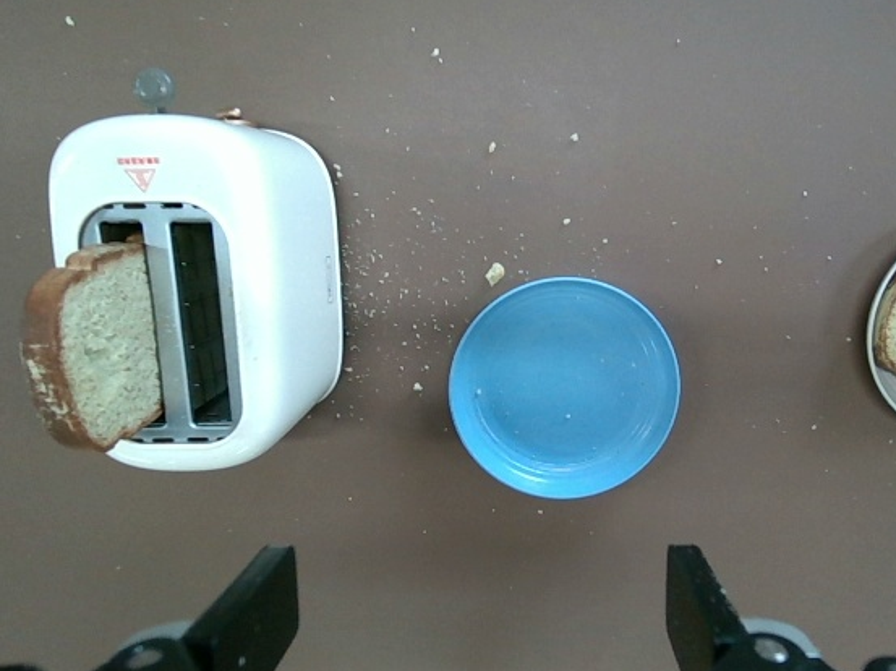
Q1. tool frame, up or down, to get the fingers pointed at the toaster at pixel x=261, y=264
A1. The gripper should go up.

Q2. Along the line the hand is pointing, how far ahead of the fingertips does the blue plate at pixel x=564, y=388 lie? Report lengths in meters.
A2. Still 0.390 m.

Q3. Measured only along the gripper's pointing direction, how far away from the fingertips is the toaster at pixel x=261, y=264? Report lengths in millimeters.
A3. Approximately 220 mm.

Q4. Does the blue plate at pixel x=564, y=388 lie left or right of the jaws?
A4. Right.

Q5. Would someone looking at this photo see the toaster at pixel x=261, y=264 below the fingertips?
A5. No.

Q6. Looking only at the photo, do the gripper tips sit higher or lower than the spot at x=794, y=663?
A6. The gripper tips are higher in the photo.

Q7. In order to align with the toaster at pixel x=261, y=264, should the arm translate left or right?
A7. Left, judging by the image.

